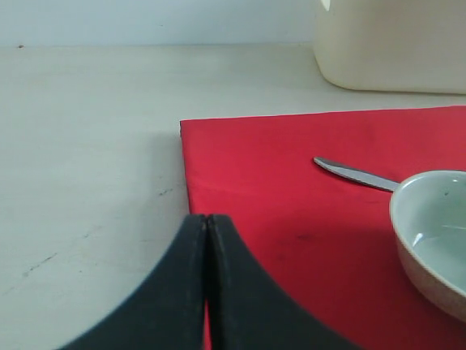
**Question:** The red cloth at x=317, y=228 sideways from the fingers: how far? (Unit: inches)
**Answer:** Right 3.5 inches.

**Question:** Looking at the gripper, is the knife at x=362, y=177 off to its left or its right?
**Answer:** Right.

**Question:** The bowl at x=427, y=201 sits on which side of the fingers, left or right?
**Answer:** Right.

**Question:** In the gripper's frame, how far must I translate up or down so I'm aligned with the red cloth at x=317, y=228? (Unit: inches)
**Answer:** Down 4.3 inches.

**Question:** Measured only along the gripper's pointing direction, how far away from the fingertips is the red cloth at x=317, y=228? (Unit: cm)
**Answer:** 17.5 centimetres.

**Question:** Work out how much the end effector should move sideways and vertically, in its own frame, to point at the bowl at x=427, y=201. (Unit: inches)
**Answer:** Right 6.5 inches and down 3.2 inches.

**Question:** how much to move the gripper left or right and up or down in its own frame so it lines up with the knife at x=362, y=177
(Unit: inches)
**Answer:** Right 5.5 inches and down 3.5 inches.

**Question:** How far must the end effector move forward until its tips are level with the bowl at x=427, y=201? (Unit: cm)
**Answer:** 16.6 centimetres.

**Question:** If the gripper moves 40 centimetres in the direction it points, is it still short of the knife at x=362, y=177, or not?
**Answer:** Nope.

